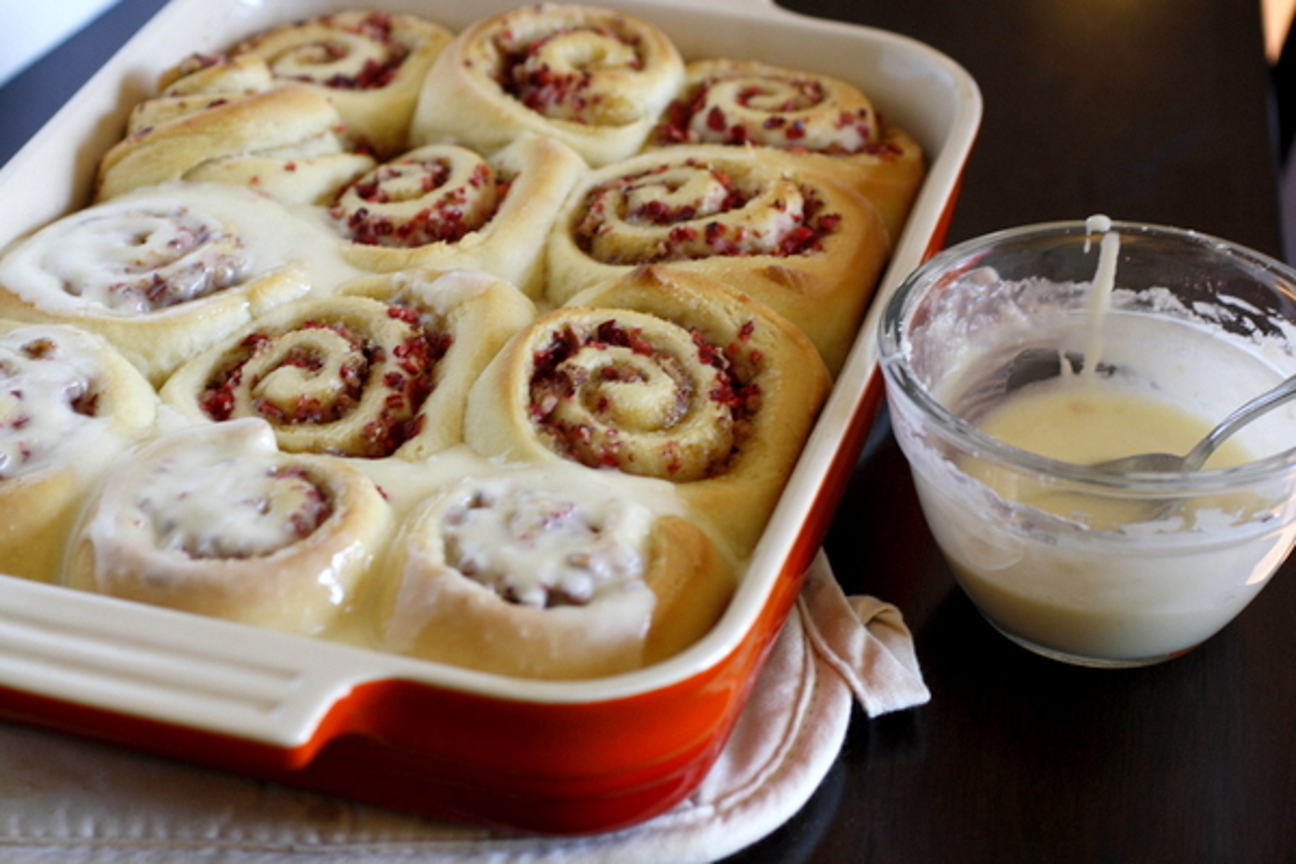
What is the real-world size of the unglazed sweet roll seen at 361,363 at its longest in m? 0.083 m.
Find the depth of the unglazed sweet roll seen at 361,363. I need it in m. 0.447 m.
